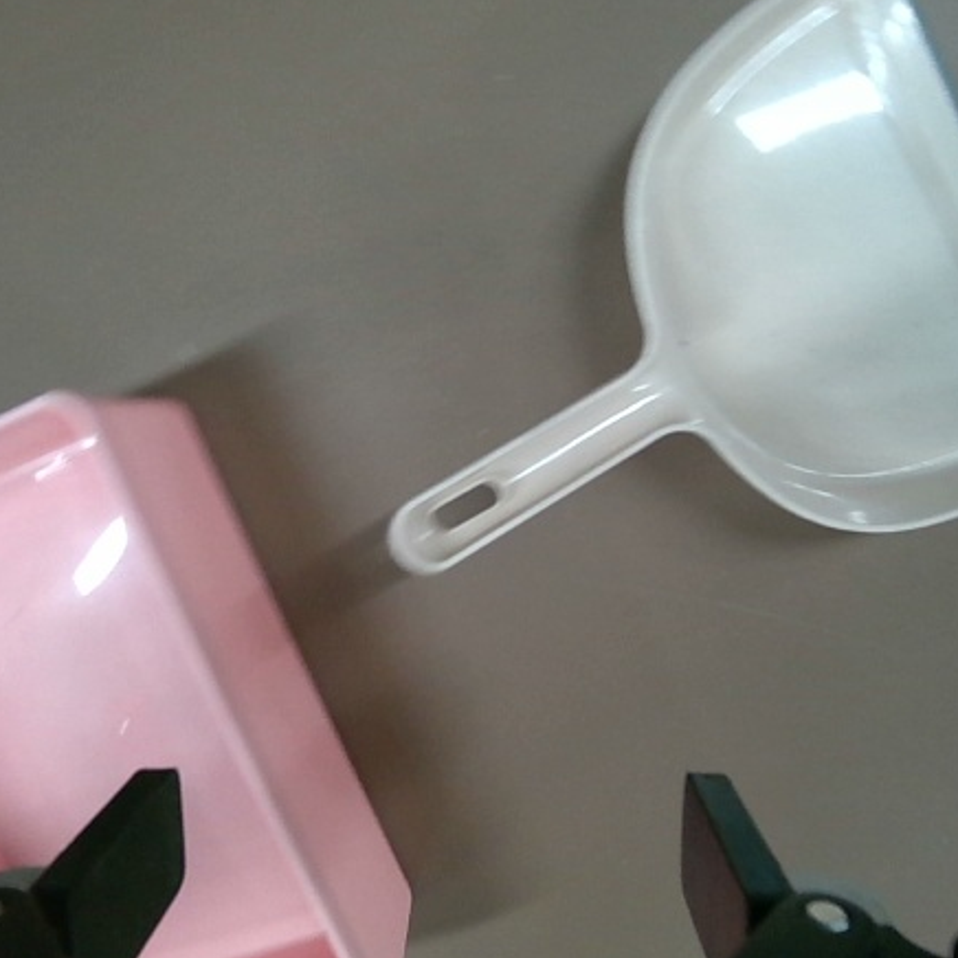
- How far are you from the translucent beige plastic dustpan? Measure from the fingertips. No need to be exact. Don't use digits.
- Three hundred twelve millimetres
